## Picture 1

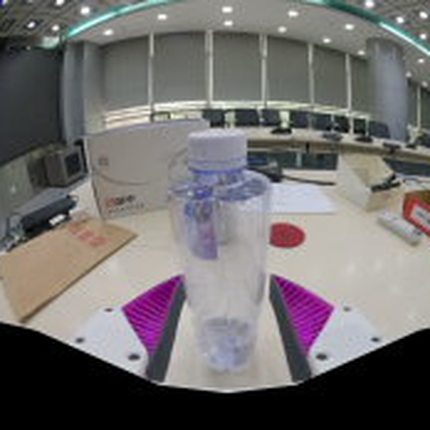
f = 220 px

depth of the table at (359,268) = 31.4 cm
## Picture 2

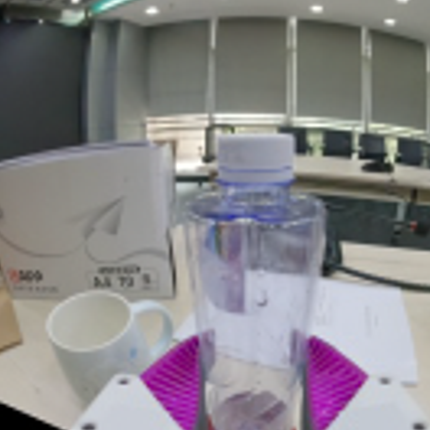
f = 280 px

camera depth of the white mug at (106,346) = 18.1 cm
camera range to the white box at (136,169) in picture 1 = 49.1 cm
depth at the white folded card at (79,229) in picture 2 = 35.7 cm
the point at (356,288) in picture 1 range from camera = 27.7 cm
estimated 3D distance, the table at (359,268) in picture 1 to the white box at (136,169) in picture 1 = 52.2 cm
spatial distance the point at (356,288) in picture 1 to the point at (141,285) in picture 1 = 34.5 cm
